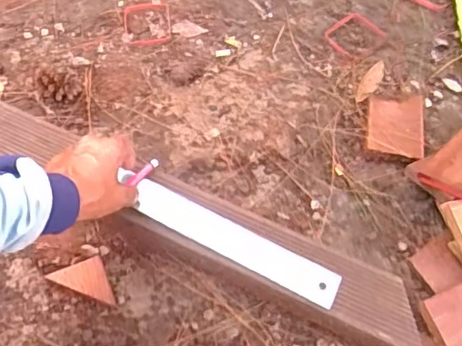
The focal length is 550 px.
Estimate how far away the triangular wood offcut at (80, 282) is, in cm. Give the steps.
Edge pixels: (46, 278), (101, 258)
Physical size ≈ 6.2 cm
Apparent size = √((101 - 46)² + (278 - 258)²) = 59 px
Distance = focal length × physical size / apparent size = 550 × 6.2 / 59 = 57.8 cm
